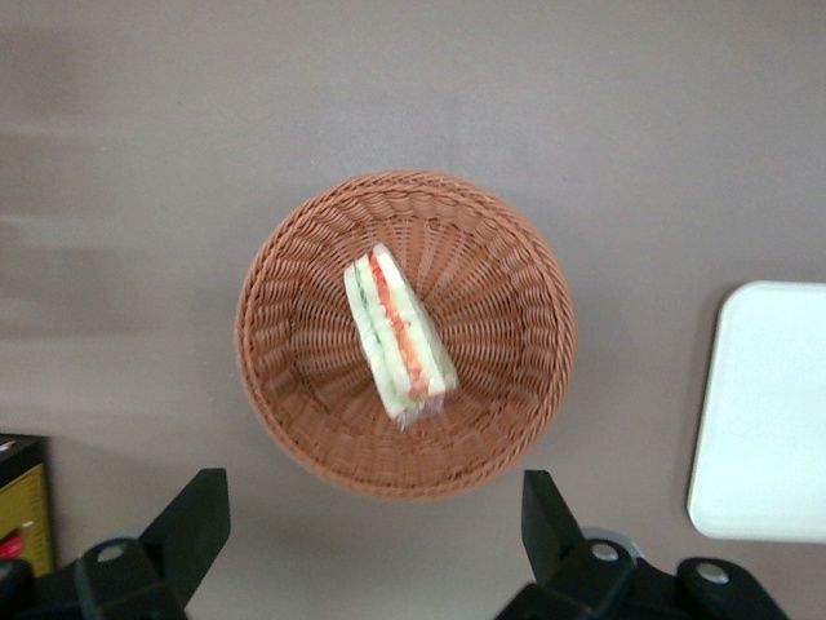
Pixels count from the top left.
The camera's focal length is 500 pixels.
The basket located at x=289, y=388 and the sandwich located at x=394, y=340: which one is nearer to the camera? The sandwich
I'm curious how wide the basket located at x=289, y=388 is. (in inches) 11.5 in
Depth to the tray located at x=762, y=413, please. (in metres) 0.497 m
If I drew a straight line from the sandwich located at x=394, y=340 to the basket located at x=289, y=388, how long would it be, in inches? 5.7 in
